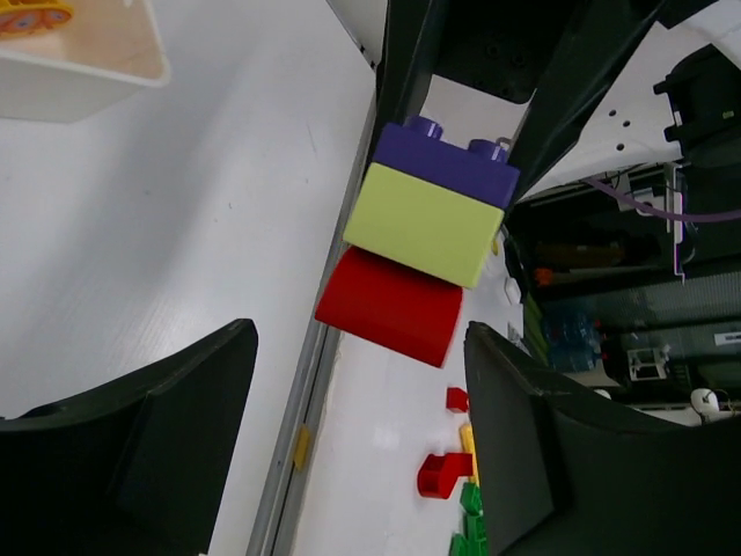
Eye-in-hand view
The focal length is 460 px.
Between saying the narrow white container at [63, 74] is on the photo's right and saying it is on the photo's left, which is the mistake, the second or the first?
the first
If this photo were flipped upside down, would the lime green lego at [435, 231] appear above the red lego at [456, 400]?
no
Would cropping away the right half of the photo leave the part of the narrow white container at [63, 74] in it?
yes
